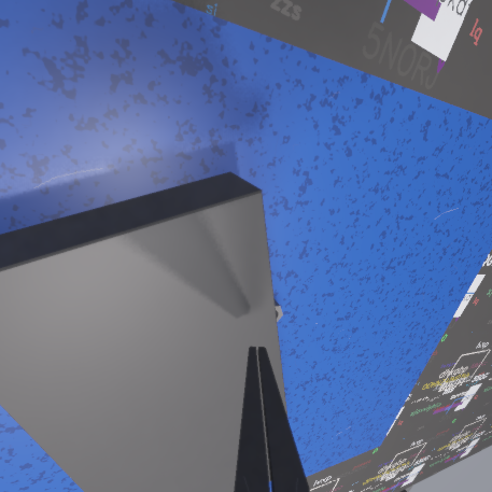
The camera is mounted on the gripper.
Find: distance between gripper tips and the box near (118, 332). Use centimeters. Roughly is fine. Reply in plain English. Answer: Straight-line range from the fingertips to the box near (118, 332): 6 centimeters.
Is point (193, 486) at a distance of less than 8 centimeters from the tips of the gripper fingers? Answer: No.
